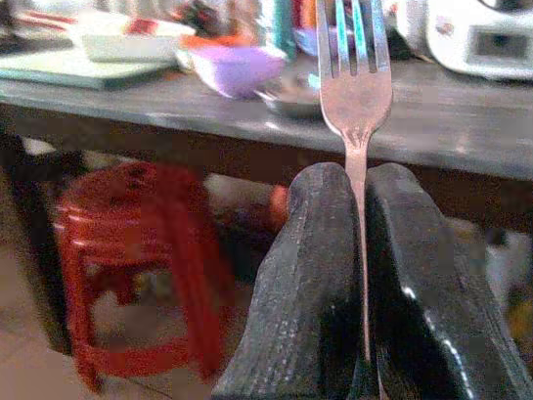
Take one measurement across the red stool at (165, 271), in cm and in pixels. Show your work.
True span ≈ 37.3 cm
Edge pixels: (65, 285), (224, 263)
Apparent span = sqrt((224 - 65)^2 + (285 - 263)^2) = 161 px
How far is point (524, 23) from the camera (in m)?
0.733
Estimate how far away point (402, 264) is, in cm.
6.1
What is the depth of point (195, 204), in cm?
88.5
